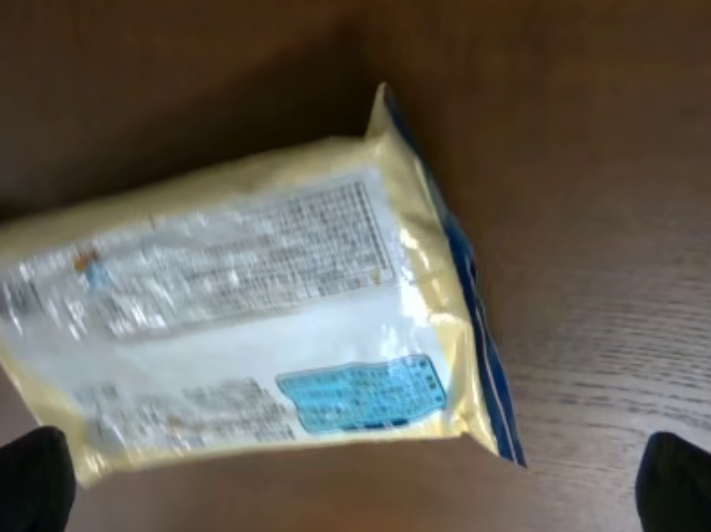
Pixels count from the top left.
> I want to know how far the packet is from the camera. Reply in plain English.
It's about 0.212 m away.
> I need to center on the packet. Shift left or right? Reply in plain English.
Going by the photo, left.
